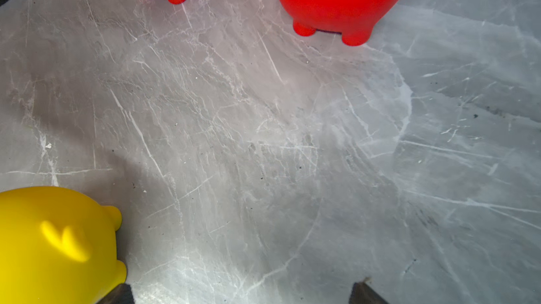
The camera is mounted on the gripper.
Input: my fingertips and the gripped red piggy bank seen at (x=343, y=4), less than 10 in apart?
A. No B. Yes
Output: B.
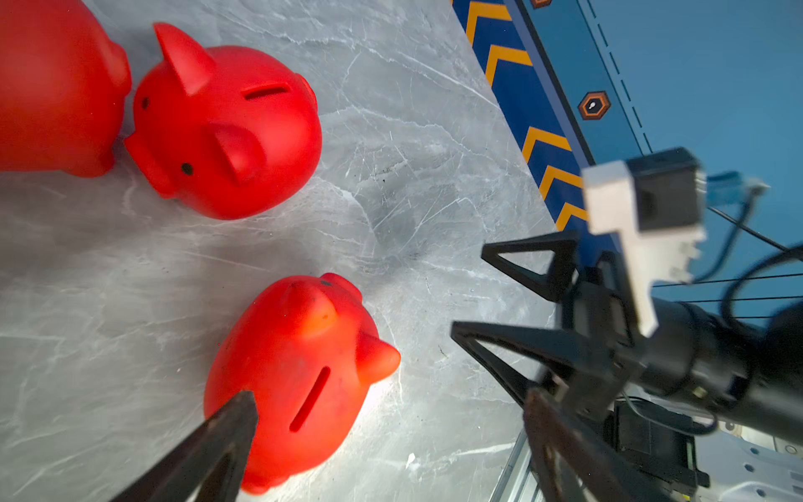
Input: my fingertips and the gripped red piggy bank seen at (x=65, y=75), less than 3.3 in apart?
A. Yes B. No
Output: B.
